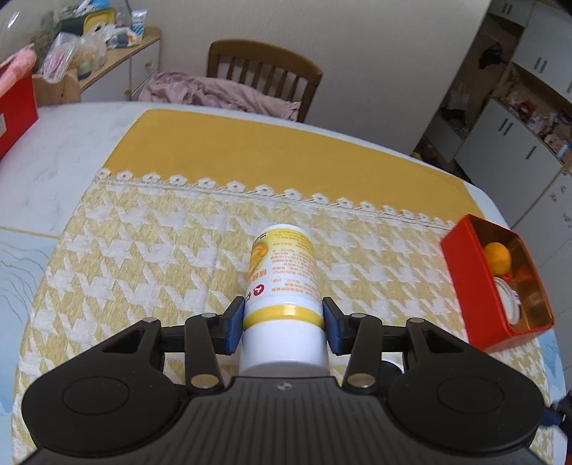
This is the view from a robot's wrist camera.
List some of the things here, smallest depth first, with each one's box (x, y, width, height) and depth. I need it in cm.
1. white tube: [239, 224, 90, 153], 10.9 cm
2. red box: [441, 215, 113, 136], 23.2 cm
3. yellow patterned tablecloth: [15, 111, 465, 296], 25.0 cm
4. orange fruit: [484, 242, 28, 34], 29.3 cm
5. white cabinet: [80, 60, 51, 42], 51.4 cm
6. white cabinet: [131, 41, 29, 48], 66.7 cm
7. pink cloth: [139, 72, 161, 49], 68.0 cm
8. wooden chair: [207, 39, 115, 83], 81.1 cm
9. clear plastic bag: [447, 83, 23, 28], 221.7 cm
10. white cabinet: [425, 112, 38, 51], 234.9 cm

